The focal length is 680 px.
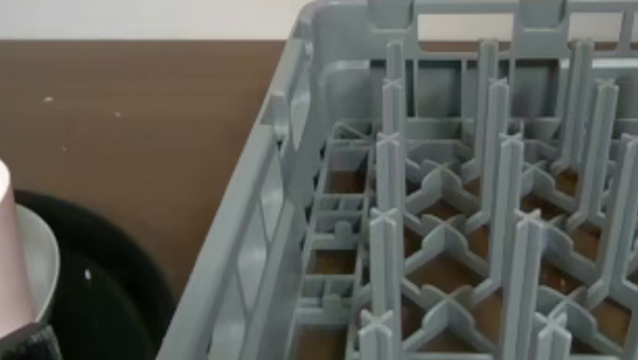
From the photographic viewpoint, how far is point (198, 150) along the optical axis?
1.577 feet

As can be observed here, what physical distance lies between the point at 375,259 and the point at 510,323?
6.4 cm

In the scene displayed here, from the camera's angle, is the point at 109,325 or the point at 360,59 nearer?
the point at 109,325

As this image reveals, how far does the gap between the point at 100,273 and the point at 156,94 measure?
0.730 feet

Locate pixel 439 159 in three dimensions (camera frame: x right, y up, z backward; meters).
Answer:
(0.077, 0.013, -0.426)

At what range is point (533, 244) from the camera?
0.244 m

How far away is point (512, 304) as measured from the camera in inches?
10.46

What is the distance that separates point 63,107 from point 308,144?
258mm

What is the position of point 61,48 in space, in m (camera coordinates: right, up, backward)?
(-0.241, 0.125, -0.651)

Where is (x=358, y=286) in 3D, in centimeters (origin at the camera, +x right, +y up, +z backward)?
(2.0, -5.0, -32.8)

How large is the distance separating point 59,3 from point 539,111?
18.03 inches

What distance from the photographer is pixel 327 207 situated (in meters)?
0.390

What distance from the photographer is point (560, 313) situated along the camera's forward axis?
0.967 feet

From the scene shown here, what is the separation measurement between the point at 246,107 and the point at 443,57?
16.6 cm

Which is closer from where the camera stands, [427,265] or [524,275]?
[524,275]

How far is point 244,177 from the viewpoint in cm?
26.6

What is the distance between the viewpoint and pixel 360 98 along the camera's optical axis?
45.5 cm

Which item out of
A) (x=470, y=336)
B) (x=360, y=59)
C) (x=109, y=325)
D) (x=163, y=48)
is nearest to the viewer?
(x=470, y=336)

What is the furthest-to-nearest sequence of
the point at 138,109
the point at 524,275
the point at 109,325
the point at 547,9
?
1. the point at 138,109
2. the point at 547,9
3. the point at 109,325
4. the point at 524,275

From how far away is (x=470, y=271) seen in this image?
34.2 cm

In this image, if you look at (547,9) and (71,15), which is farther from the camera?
(71,15)

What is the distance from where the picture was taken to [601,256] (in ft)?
1.041

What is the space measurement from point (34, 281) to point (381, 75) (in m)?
0.238
